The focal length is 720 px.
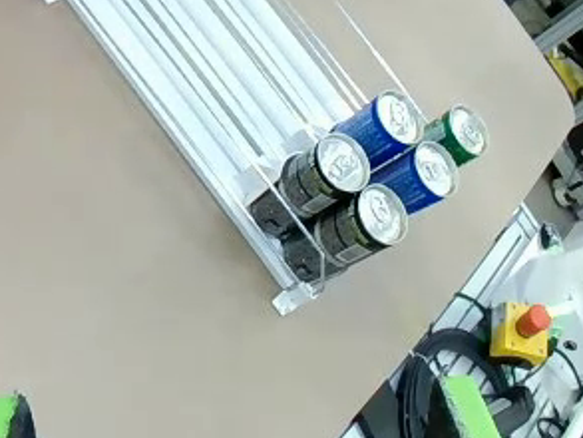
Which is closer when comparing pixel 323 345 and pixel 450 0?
pixel 323 345

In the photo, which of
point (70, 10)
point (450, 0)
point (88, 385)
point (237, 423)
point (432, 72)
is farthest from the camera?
point (450, 0)

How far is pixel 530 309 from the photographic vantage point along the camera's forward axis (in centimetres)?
96.8

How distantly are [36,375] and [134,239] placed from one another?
0.472ft

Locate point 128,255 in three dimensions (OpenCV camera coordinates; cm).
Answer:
(-13.4, 3.1, 58.3)

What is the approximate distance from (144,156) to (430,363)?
50.9 centimetres

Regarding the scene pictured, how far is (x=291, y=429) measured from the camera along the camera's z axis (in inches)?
24.30

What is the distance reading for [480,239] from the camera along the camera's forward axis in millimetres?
851

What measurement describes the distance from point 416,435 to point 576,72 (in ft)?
6.827

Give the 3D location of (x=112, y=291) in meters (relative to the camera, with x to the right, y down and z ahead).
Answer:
(-0.143, 0.059, 0.566)

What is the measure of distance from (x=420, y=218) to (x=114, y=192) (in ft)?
1.186

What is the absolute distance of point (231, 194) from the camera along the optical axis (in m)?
0.657

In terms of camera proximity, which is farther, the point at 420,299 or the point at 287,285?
the point at 420,299

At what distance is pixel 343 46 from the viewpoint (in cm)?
82.9

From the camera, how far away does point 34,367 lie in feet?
1.664

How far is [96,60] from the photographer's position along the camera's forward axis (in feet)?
2.067

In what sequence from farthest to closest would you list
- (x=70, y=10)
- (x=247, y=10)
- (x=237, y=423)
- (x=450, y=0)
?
(x=450, y=0), (x=247, y=10), (x=70, y=10), (x=237, y=423)

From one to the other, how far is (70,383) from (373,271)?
0.337 m

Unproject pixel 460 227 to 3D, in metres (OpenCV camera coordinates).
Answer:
(0.200, 0.011, 0.838)

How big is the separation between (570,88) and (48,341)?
96.53 inches

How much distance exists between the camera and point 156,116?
2.117 ft

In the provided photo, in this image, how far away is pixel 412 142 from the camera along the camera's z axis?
2.008 feet

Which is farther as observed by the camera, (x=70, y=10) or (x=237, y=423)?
(x=70, y=10)
